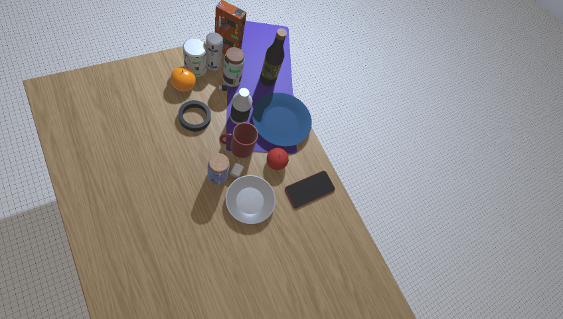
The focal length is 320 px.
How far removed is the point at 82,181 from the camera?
87.6cm

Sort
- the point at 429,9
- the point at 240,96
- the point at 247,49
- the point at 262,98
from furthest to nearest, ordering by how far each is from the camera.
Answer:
the point at 429,9
the point at 247,49
the point at 262,98
the point at 240,96

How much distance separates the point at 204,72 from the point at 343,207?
65.3 cm

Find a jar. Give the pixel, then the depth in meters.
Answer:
(233, 66), 0.991 meters

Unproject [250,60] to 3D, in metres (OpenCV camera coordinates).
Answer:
(-0.113, -0.361, 1.156)

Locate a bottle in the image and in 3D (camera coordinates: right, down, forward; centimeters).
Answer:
(241, 106), at (-12.1, -15.9, 95.0)

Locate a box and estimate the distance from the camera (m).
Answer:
(230, 24), 1.010 m

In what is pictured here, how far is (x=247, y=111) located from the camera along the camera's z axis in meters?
0.986

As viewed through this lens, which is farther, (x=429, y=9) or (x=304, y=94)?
(x=429, y=9)

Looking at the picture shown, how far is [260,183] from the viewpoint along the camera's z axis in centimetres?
97.2

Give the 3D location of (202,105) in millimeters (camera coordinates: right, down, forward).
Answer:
(-256, -175, 1019)

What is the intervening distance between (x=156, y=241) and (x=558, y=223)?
234.8 cm

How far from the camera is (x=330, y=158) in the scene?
5.833 feet

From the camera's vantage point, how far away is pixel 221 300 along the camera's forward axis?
841mm

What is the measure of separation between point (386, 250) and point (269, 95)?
106.5cm

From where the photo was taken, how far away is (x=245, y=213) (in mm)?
938

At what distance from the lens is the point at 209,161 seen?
0.861 meters

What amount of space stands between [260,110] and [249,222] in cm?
38.2

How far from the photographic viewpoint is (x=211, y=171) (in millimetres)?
871

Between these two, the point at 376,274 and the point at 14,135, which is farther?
the point at 14,135
